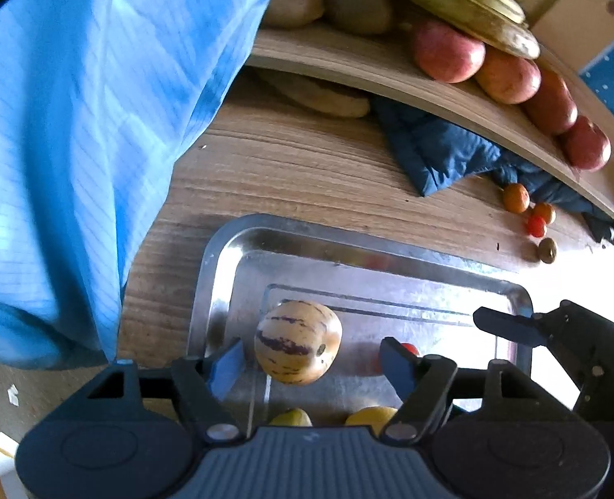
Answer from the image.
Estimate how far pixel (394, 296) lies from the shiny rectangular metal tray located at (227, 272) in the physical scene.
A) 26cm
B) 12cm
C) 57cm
B) 12cm
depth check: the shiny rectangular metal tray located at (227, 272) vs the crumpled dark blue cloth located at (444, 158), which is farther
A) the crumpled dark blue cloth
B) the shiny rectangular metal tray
A) the crumpled dark blue cloth
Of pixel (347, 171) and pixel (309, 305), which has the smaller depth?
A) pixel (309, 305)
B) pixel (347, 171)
A) pixel (309, 305)
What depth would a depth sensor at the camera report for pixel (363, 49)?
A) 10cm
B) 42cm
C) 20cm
C) 20cm
